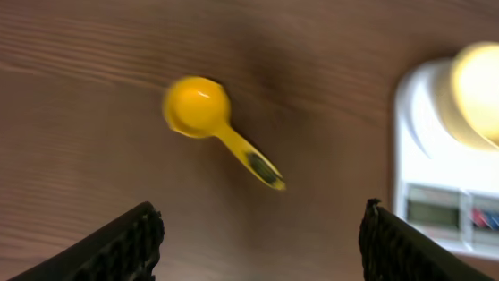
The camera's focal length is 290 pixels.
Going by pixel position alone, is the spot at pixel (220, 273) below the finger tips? yes
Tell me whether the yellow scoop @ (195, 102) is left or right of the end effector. left
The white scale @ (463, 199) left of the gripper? no
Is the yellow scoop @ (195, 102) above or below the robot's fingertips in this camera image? above
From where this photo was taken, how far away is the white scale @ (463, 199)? 31.2 cm
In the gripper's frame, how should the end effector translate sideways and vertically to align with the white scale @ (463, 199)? right 21.7 cm, down 14.2 cm
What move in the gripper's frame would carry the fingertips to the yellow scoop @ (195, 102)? left 7.4 cm, down 4.8 cm, forward 21.7 cm
